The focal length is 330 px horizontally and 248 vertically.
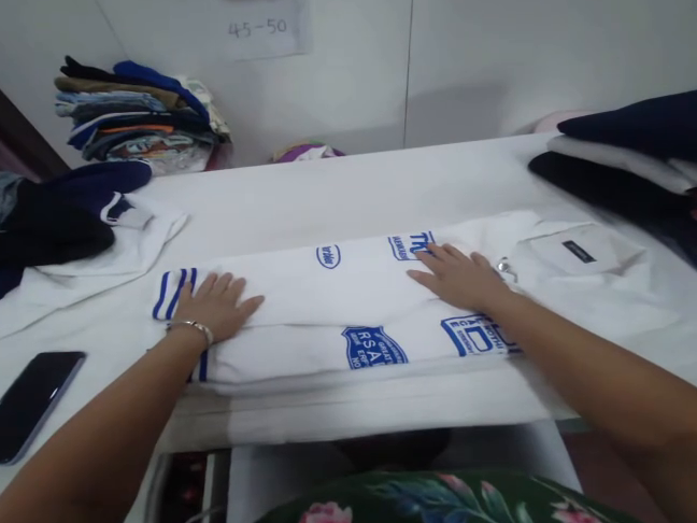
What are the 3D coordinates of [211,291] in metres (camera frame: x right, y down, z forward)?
(-0.210, 0.060, 0.496)

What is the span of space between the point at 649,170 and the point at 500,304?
1.288 ft

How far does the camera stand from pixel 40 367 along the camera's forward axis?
0.438m

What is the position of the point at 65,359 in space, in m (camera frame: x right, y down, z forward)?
(-0.402, 0.184, 0.448)

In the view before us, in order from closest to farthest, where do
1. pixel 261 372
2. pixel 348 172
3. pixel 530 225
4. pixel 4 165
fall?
pixel 261 372 → pixel 530 225 → pixel 348 172 → pixel 4 165

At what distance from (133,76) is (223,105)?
334mm

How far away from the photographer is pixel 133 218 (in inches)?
24.95

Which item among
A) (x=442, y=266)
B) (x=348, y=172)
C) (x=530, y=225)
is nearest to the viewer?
(x=442, y=266)

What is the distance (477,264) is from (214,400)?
16.83 inches

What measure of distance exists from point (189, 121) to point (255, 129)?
42.3 cm

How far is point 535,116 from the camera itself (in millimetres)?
1500

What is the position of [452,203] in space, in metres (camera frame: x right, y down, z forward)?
(0.195, -0.147, 0.647)

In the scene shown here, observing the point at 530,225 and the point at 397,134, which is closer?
the point at 530,225

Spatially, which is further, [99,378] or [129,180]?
[129,180]

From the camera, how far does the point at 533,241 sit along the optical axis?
0.567m

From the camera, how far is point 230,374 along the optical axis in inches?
15.24

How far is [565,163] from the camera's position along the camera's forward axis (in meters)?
0.725

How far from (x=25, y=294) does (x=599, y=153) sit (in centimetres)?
103.9

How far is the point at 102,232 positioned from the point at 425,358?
1.965 feet

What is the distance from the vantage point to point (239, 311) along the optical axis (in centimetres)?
45.4

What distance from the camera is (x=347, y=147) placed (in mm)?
1556

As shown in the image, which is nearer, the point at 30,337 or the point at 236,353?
the point at 236,353

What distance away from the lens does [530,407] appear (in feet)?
1.269
